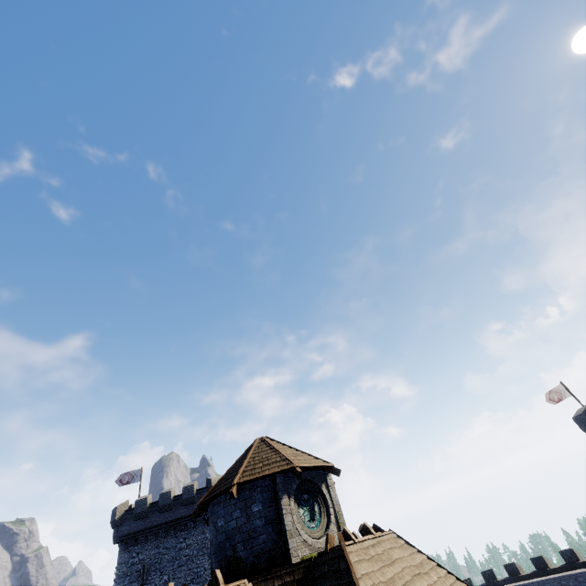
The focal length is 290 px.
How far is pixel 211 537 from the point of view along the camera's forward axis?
11648 mm

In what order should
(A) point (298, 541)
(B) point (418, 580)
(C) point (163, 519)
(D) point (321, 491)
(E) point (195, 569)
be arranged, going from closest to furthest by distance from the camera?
(B) point (418, 580) < (A) point (298, 541) < (D) point (321, 491) < (E) point (195, 569) < (C) point (163, 519)

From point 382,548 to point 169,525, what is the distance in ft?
103

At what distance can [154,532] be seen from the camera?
3075 cm

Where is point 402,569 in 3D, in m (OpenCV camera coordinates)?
(3.43, 8.69, 9.19)

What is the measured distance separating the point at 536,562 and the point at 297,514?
38.4 metres

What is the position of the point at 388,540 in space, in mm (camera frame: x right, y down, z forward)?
(3347, 8664, 10250)

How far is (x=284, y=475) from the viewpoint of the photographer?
11867 millimetres

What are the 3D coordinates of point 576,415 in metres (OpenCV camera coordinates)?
(26.57, 11.46, 27.47)

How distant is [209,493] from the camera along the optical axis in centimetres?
1262

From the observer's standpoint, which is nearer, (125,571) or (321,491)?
(321,491)

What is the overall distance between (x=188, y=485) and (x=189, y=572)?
7341 millimetres

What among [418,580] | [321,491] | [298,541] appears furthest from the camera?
[321,491]

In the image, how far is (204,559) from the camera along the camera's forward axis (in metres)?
29.4

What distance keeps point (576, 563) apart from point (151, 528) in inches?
1703

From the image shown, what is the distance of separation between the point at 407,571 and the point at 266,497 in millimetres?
5094

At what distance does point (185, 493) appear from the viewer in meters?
32.4

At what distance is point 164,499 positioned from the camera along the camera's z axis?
32.1m

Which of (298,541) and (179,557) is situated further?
(179,557)

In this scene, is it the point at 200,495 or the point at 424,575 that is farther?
the point at 200,495

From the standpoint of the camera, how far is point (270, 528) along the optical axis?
10.5 metres

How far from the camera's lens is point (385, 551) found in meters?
9.65

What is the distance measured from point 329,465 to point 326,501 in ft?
4.44
